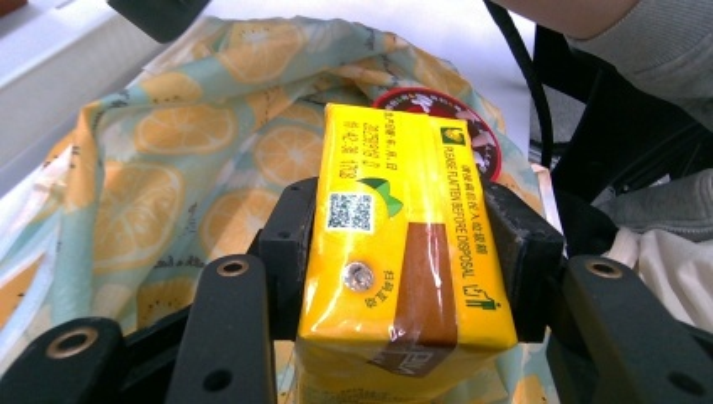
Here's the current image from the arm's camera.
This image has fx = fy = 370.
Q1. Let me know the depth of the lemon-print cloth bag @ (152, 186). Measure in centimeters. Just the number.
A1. 14.3

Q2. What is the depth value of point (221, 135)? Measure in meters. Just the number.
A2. 0.175

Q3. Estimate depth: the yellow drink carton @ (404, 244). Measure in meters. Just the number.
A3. 0.081

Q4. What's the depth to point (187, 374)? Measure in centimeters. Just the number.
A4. 4.8

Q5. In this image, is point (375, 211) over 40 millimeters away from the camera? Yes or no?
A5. yes

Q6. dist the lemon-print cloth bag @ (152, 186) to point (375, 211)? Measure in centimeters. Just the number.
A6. 10.3

